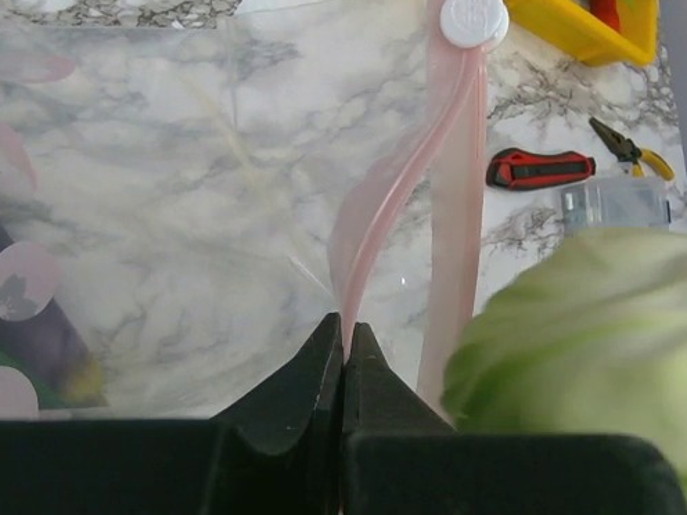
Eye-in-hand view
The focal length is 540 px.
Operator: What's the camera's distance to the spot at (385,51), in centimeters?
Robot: 44.7 centimeters
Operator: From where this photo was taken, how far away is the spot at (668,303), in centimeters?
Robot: 9.5 centimeters
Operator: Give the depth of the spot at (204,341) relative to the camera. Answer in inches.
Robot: 14.0 inches
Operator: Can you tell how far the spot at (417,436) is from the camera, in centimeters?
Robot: 3.3 centimeters
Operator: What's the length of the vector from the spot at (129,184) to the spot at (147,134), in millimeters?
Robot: 34 millimeters
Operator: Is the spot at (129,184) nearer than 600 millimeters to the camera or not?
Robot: Yep
